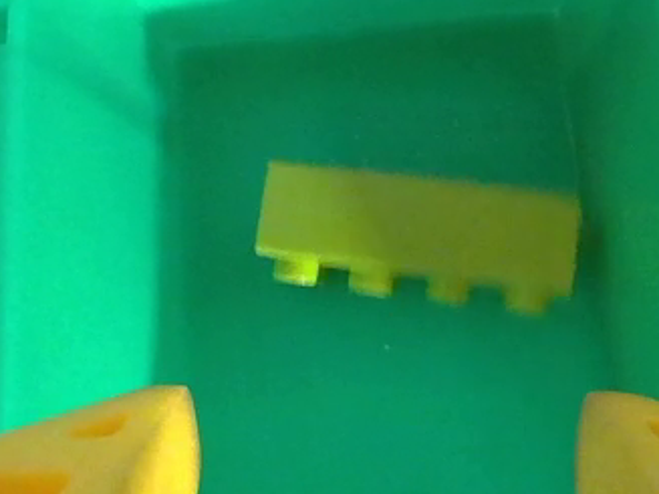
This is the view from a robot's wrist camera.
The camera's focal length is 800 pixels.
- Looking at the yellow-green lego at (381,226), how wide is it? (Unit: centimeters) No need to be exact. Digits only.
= 2
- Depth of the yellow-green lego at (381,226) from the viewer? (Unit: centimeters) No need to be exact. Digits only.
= 16
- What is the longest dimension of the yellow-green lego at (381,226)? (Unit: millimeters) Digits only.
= 63
